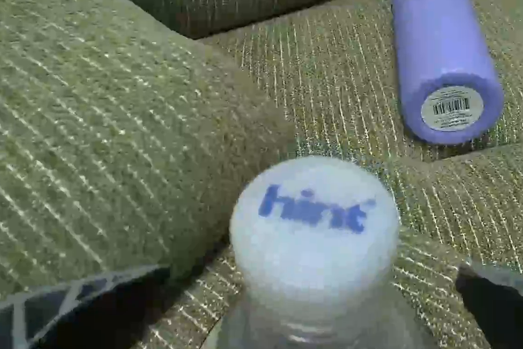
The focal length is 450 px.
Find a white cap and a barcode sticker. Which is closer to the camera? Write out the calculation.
White cap: pixel (313, 224), depth ≈ 8.7 cm
Barcode sticker: pixel (452, 107), depth ≈ 32.1 cm
Compare the depths: 8.7 < 32.1
Closer: white cap
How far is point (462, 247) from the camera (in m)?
0.287
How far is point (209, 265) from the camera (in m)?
0.217
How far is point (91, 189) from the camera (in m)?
0.159
